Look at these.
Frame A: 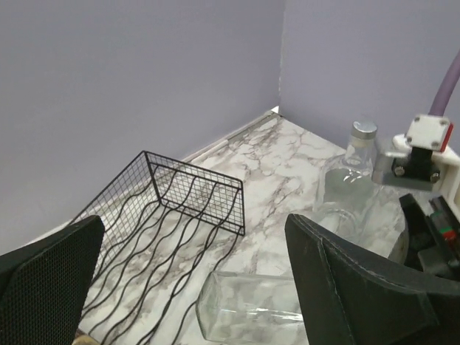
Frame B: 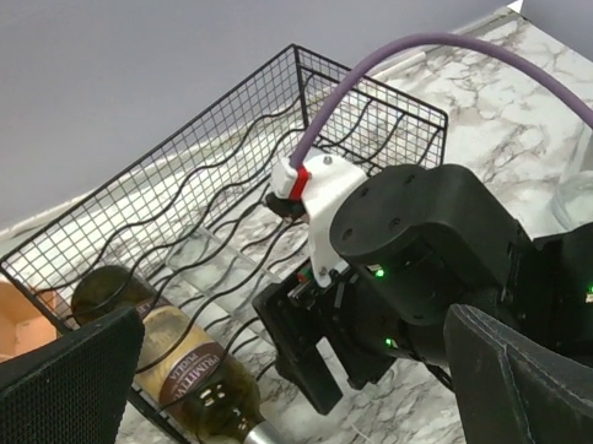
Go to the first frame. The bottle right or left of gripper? Right
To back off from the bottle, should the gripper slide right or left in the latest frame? Right
